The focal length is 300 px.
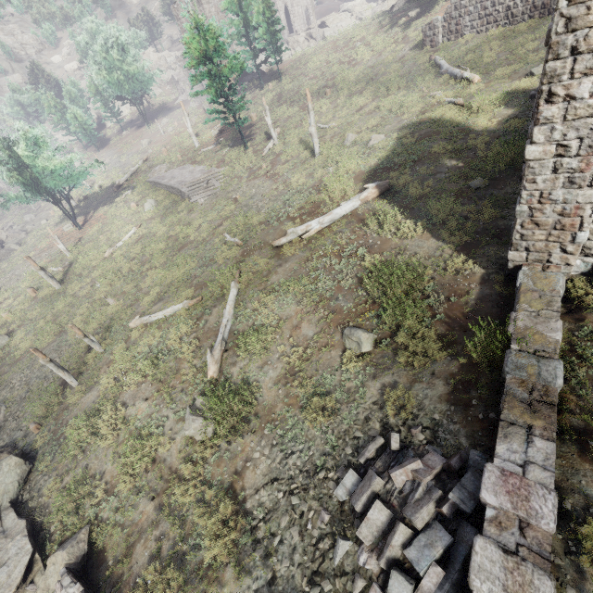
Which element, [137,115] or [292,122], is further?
[137,115]

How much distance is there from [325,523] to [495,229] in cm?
964

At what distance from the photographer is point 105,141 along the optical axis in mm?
62312

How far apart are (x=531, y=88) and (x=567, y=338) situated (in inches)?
551

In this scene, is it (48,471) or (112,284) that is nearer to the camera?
(48,471)

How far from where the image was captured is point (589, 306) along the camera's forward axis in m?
6.62

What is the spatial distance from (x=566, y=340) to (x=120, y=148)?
65390mm

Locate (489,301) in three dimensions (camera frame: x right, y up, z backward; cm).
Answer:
(522, -14, -801)

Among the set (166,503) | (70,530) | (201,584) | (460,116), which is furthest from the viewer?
(460,116)

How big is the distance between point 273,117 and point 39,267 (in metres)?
23.6

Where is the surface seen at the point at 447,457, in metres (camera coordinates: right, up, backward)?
(2.90, -3.10, -5.71)

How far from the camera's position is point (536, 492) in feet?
14.4

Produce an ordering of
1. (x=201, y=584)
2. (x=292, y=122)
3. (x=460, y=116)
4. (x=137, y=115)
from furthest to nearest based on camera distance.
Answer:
(x=137, y=115), (x=292, y=122), (x=460, y=116), (x=201, y=584)

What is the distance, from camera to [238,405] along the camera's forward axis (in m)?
8.79

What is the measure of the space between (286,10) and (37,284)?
61.8 m

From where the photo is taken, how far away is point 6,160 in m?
26.5

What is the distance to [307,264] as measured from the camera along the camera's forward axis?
11.9 metres

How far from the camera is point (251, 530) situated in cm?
649

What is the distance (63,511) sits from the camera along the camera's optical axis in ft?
28.4

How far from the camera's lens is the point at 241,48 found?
4253 cm

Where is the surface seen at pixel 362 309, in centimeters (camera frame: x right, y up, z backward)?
(213, -43, -953)

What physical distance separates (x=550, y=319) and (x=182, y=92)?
77.6 meters
